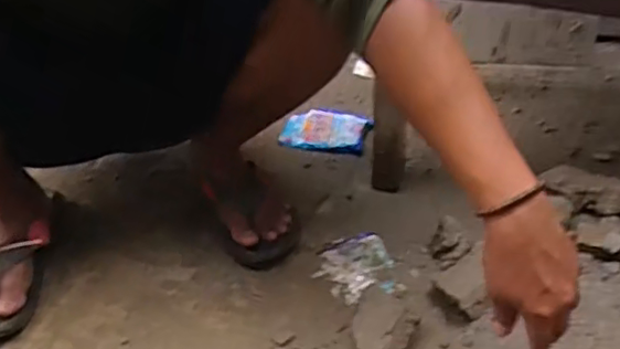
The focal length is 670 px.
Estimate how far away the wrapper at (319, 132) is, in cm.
116.4
